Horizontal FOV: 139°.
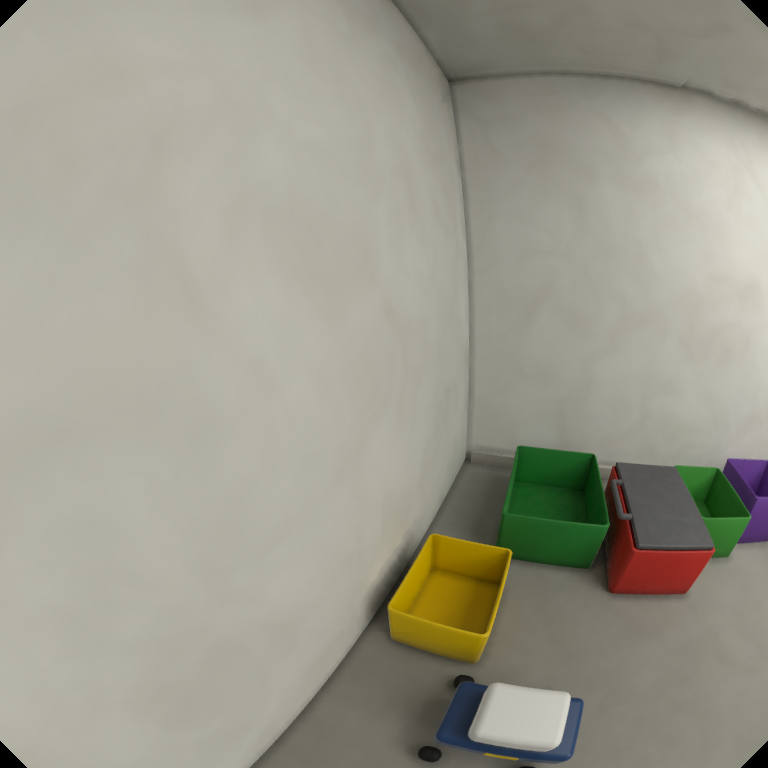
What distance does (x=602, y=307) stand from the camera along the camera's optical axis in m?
1.499

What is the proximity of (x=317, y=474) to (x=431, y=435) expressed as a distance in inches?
31.88

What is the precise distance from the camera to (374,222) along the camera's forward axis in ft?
2.637

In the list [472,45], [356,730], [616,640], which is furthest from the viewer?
[472,45]

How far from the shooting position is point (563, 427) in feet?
5.927

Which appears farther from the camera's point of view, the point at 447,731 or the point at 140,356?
the point at 447,731

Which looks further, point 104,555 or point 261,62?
point 261,62

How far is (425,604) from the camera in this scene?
1066 mm

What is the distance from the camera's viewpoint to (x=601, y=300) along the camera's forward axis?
149.0 centimetres

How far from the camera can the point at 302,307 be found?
59.7cm

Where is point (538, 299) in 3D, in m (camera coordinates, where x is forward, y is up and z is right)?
(1.674, 0.501, 0.915)

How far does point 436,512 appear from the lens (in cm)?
165.3

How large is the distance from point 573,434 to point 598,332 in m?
0.675

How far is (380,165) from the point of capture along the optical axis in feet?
2.611

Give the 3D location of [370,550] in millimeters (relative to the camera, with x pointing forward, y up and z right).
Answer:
(958, -558, -45)

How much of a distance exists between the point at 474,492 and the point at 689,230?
2.124 metres

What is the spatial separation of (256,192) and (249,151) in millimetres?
82

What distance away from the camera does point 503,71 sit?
1199 millimetres

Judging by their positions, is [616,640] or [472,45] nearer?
[616,640]

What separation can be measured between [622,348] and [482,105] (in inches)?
69.27

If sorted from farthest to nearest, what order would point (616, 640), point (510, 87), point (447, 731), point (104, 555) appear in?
point (510, 87) > point (616, 640) > point (447, 731) > point (104, 555)

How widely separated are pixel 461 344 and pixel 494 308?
33.2 centimetres

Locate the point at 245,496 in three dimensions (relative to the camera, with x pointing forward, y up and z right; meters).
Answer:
(0.498, -0.199, -0.245)
